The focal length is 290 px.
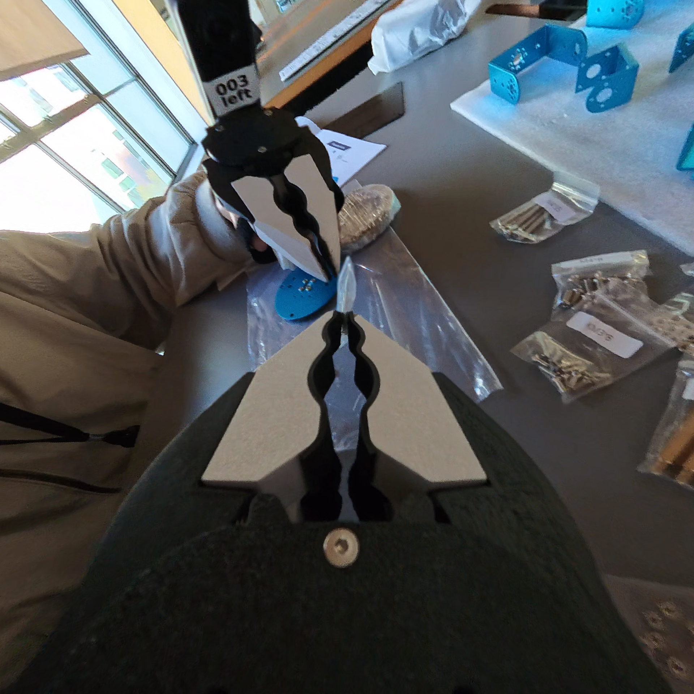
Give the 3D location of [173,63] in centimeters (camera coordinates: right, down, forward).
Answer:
(-206.3, -337.1, 346.6)

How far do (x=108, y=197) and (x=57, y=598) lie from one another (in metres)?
3.018

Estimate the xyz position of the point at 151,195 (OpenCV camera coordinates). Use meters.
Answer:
(-1.968, -1.525, 2.928)

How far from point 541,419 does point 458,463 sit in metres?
0.101

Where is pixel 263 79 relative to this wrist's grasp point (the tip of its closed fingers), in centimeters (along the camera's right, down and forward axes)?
(-34.9, -110.8, 107.0)

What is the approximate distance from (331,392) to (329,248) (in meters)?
0.100

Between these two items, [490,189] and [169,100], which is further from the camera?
[169,100]

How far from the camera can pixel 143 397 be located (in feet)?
1.292

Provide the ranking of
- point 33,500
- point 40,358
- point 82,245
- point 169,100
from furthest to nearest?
point 169,100 → point 82,245 → point 40,358 → point 33,500

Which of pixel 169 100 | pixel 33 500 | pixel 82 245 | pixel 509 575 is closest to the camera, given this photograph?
pixel 509 575

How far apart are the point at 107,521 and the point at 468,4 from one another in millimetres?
804

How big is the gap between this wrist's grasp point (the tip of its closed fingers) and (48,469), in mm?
381

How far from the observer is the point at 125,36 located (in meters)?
3.234

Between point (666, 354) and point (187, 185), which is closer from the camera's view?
point (666, 354)

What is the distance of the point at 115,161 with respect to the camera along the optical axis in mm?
2669

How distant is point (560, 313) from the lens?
0.535 feet

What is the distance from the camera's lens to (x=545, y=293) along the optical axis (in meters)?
0.173

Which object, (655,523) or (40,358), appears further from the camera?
(40,358)

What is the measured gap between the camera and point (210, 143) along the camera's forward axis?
22.0cm

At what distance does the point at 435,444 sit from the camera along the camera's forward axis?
0.236 feet

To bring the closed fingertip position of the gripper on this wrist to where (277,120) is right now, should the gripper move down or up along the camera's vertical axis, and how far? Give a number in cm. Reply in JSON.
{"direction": "up", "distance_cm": 16.3}

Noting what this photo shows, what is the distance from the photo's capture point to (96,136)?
2588 mm

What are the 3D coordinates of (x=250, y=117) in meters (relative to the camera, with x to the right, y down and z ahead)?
(-0.076, -0.181, 0.229)

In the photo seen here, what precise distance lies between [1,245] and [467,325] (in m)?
0.494

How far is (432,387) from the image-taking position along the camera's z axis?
90 millimetres

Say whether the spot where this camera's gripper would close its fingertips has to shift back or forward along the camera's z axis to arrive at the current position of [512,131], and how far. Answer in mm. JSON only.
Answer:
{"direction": "forward", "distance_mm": 109}

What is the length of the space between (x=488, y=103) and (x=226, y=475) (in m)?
0.410
